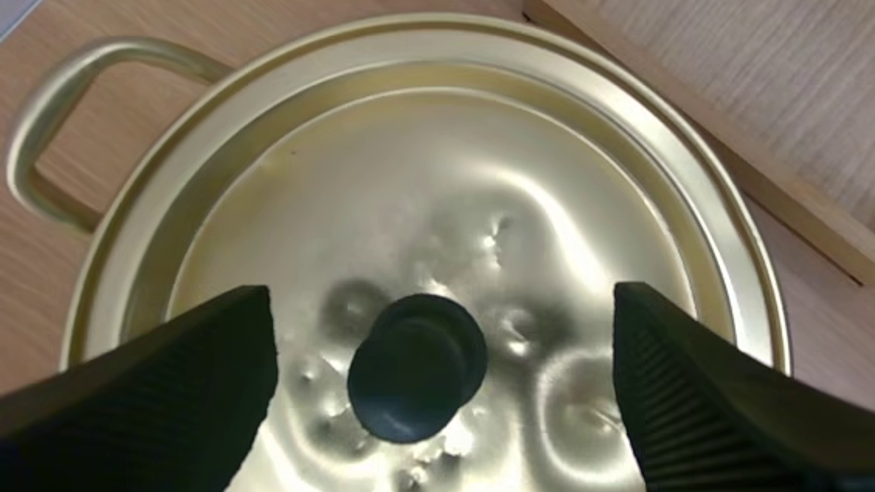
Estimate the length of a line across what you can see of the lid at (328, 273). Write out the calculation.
True size ≈ 16.3 cm
Edges: (83, 273), (773, 273)
Apparent size = 773 - 83 = 690 px
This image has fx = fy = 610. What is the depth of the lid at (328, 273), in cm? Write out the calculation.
Distance = focal length × true size / apparent size = 610 × 16.3 / 690 = 14.4 cm
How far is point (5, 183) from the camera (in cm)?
21.9
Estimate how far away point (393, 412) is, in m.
0.113
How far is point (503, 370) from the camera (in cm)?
13.7
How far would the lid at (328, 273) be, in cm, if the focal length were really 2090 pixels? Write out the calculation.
Distance = focal length × true size / apparent size = 2090 × 16.3 / 690 = 49.4 cm
